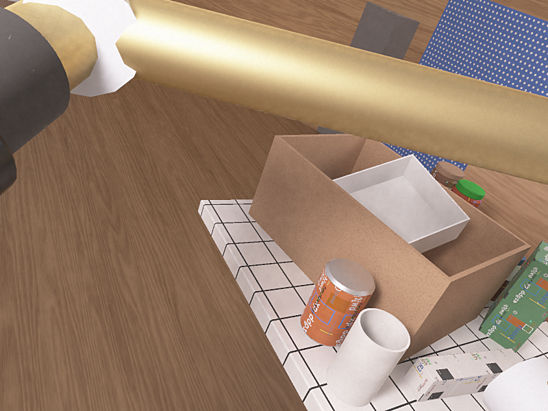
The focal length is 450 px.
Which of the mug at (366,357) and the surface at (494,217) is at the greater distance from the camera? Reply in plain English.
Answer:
The surface at (494,217).
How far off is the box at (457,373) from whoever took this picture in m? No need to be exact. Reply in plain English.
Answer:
The depth is 0.62m.
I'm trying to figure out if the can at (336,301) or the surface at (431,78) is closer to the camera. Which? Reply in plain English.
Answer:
The surface at (431,78).
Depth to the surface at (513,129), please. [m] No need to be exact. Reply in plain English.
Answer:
I'd say 0.30m.
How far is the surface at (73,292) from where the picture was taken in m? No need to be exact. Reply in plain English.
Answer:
Roughly 1.63m.
